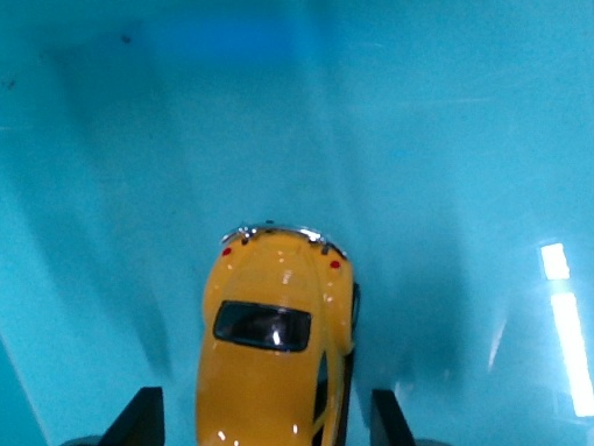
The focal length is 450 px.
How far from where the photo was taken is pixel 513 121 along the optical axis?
0.406ft

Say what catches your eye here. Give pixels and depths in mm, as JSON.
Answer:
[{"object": "car", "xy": [274, 382], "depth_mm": 118}]

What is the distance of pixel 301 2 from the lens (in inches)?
5.16

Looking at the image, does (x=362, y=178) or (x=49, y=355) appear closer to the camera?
(x=362, y=178)

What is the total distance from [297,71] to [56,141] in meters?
0.090

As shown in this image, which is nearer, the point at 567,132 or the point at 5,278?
the point at 567,132

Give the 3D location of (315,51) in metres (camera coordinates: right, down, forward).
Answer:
(0.005, -0.050, 0.133)

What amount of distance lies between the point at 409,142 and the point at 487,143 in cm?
2.1

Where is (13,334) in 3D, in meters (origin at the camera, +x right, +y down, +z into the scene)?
(-0.117, 0.046, 0.183)

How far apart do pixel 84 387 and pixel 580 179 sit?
0.628 feet

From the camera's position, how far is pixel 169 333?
0.541 feet

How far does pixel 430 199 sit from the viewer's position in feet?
0.436

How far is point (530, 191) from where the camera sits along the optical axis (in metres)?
0.126

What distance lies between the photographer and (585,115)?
0.391 ft

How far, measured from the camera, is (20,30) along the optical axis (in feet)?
0.459

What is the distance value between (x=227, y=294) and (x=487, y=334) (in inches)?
3.17

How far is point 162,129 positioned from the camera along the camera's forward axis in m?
0.149
